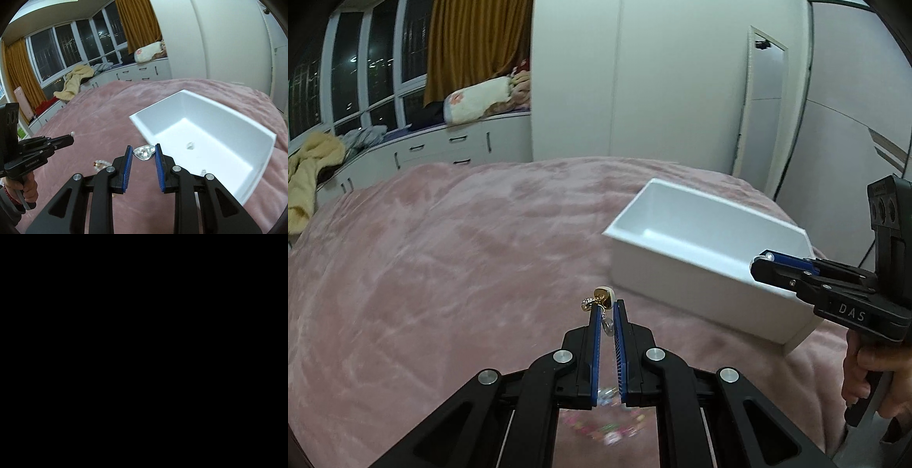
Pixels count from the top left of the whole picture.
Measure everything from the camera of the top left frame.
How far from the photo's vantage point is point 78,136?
0.41 meters

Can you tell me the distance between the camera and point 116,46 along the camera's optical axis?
2.09 meters

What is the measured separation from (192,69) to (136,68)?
94.8 cm

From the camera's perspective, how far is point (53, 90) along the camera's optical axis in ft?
5.26

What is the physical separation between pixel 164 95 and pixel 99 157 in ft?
1.20

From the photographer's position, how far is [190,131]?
306mm

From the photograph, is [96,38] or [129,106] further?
[96,38]

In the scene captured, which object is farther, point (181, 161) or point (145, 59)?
point (145, 59)

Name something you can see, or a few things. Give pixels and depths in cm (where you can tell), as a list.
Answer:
- box [259, 171]
- silver charm [144, 153]: 11.8 cm
- blanket [100, 108]: 55.9 cm

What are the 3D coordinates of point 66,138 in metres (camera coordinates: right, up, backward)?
(-0.138, -0.033, -0.160)

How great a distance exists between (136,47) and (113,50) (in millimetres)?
793

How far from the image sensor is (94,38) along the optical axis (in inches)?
83.18

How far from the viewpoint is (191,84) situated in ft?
1.60

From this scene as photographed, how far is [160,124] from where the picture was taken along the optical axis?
326 millimetres

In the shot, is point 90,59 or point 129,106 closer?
point 129,106

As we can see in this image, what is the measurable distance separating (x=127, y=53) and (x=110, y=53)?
0.54 metres

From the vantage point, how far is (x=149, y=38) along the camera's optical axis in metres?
1.61

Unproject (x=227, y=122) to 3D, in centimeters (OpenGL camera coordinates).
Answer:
(18.2, -0.7, -19.3)
